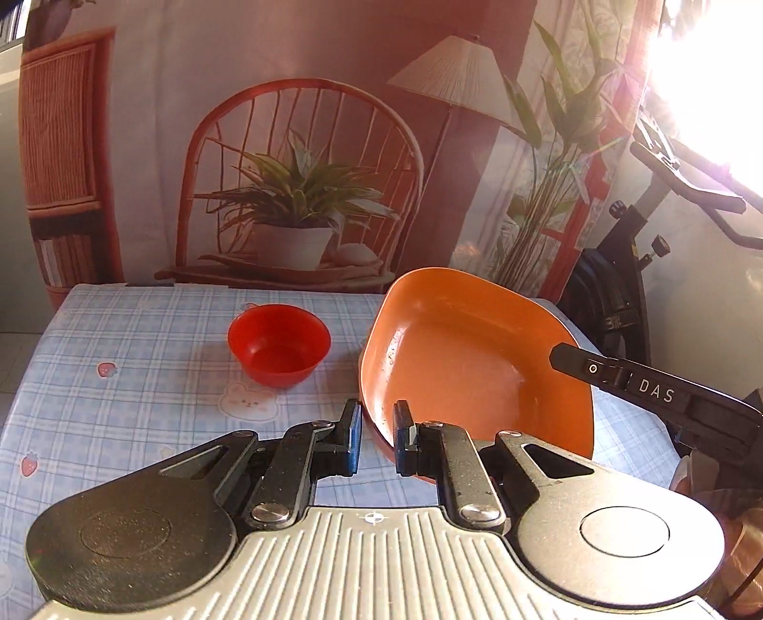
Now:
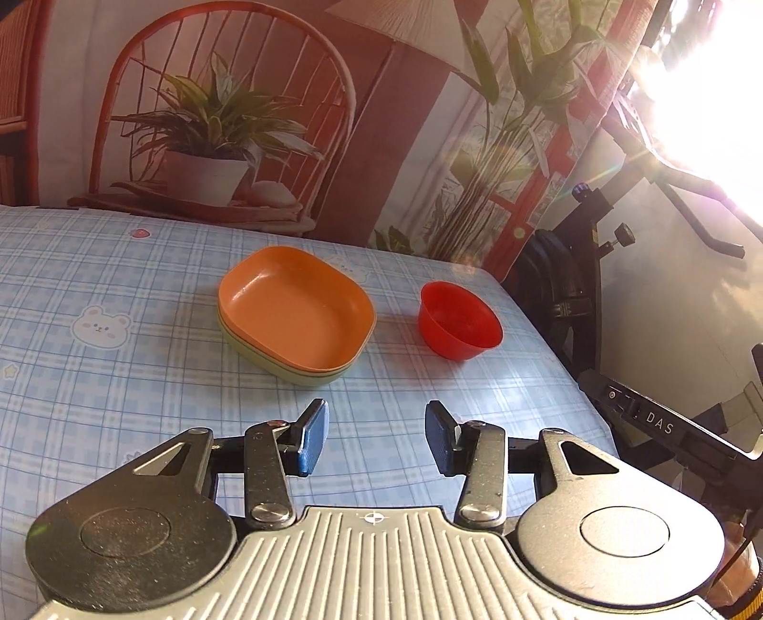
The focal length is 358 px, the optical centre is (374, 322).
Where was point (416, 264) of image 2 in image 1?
hidden
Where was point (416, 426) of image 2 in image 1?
hidden
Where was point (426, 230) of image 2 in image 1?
[490, 268]
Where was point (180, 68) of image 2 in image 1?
[259, 146]
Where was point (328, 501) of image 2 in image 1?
hidden
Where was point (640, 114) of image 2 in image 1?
[661, 125]
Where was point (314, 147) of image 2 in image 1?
[390, 209]
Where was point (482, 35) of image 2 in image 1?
[522, 87]
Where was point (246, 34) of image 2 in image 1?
[318, 110]
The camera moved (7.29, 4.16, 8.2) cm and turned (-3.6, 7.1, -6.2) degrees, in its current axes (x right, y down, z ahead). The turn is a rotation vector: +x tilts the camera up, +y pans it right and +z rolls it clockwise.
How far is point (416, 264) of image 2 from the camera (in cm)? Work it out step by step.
In image 1: hidden, so can't triangulate
Depth: about 57.7 cm
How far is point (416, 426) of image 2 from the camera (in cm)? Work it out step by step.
In image 1: hidden, so can't triangulate
Depth: about 33.6 cm
